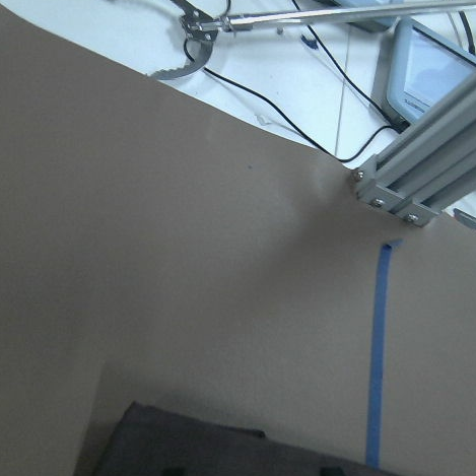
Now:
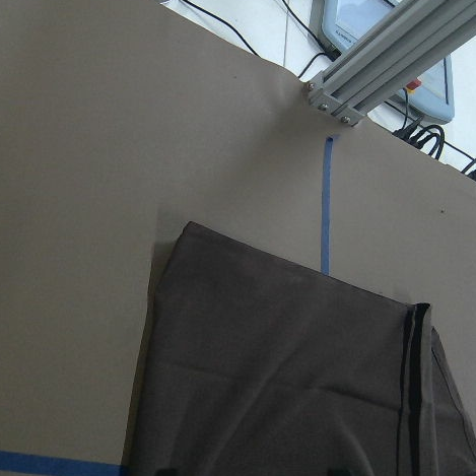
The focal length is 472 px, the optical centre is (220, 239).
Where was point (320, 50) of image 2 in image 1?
[384, 122]
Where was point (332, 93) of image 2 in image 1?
[389, 185]
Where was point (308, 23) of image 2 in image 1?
[369, 93]
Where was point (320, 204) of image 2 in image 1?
[368, 345]
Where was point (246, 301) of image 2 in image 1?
out of view
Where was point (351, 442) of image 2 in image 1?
out of view
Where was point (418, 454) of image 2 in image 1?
out of view
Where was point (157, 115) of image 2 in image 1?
[127, 224]
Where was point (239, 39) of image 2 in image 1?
[277, 114]
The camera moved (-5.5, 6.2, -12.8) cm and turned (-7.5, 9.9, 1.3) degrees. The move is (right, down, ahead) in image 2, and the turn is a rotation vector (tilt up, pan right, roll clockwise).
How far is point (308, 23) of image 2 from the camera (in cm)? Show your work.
In image 1: (369, 93)
Lens distortion: small
Without the rotation = (369, 93) rotated by (7.5, -9.9, -1.3) degrees = (284, 27)
Parallax in x = 284 - 308 = -24 px
Pixels from centre = 284 - 220 = 64 px
Depth = (focal length × move right - pixels from centre × move ahead) / parallax = (472 × (-5.5) - 64 × (-12.8)) / (-24) = (-2596 - (-819.2)) / (-24) = -1776.8 / (-24) = 74.0 cm
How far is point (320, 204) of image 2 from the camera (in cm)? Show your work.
In image 1: (368, 345)
Lens distortion: small
Without the rotation = (368, 345) rotated by (7.5, -9.9, -1.3) degrees = (282, 276)
Parallax in y = 276 - 204 = 72 px
Pixels from centre = 276 - 239 = 37 px
Depth = (focal length × move down - pixels from centre × move ahead) / parallax = (472 × 6.2 - 37 × (-12.8)) / 72 = (2926.4 - (-473.6)) / 72 = 3400 / 72 = 47.2 cm
